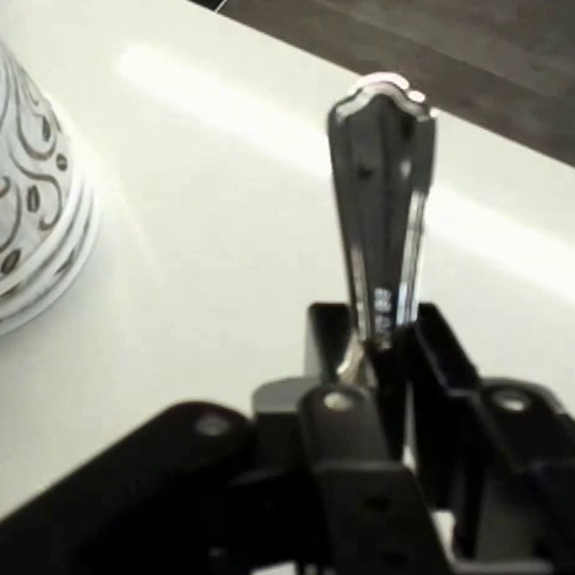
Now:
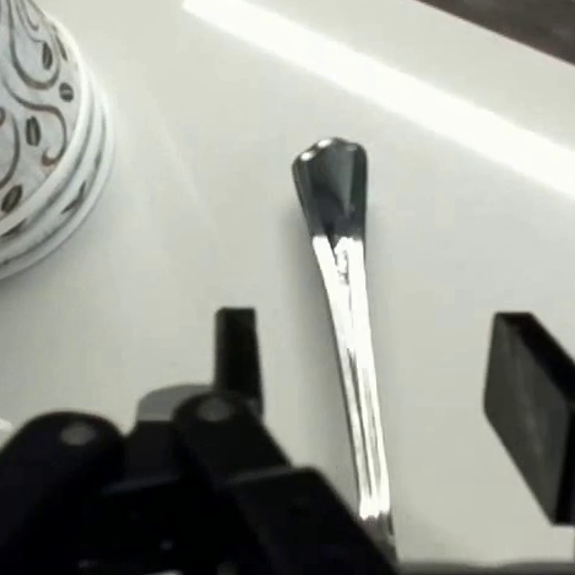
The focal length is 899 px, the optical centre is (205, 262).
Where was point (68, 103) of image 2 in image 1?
[63, 173]
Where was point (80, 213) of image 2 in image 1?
[69, 275]
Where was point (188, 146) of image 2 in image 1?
[170, 213]
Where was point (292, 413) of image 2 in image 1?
hidden
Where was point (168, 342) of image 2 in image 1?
[156, 398]
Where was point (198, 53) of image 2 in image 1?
[177, 126]
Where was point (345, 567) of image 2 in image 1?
on the gripper
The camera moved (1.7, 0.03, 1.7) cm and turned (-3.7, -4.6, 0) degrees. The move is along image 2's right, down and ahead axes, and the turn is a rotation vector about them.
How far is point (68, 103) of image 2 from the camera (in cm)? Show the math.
Match in image 1: (63, 173)
Lens distortion: small
Corrected for the turn = (63, 173) rotated by (3.7, 4.6, 0) degrees = (135, 115)
Disparity in x = 135 - 68 = 67 px
Pixels from centre = 135 - 205 = -70 px
Depth = (focal length * move right - pixels from centre * move ahead) / disparity = (899 * 1.7 - (-70) * 1.7) / 67 = (1528.3 - (-119)) / 67 = 1647.3 / 67 = 24.6 cm
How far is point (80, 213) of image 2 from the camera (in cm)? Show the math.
Match in image 1: (69, 275)
Lens distortion: small
Corrected for the turn = (69, 275) rotated by (3.7, 4.6, 0) degrees = (142, 217)
Disparity in x = 142 - 80 = 62 px
Pixels from centre = 142 - 205 = -63 px
Depth = (focal length * move right - pixels from centre * move ahead) / disparity = (899 * 1.7 - (-63) * 1.7) / 62 = (1528.3 - (-107.1)) / 62 = 1635.4 / 62 = 26.4 cm
